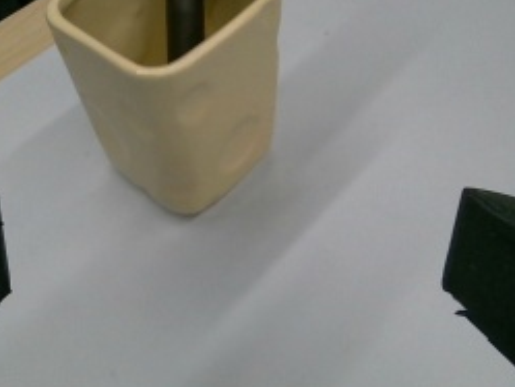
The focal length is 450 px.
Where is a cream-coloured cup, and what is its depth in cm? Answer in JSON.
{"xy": [180, 112], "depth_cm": 17.8}
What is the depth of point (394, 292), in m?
0.220
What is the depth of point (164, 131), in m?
0.187
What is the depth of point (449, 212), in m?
0.240
